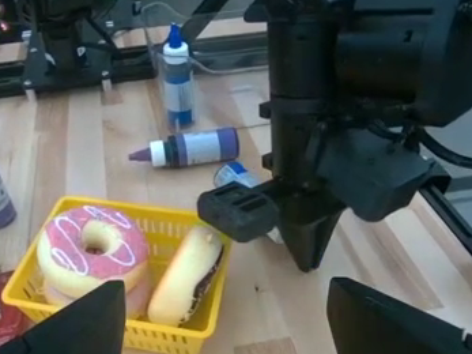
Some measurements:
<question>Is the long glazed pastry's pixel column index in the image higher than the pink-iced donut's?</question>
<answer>yes</answer>
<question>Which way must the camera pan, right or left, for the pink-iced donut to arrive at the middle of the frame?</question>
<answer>left</answer>
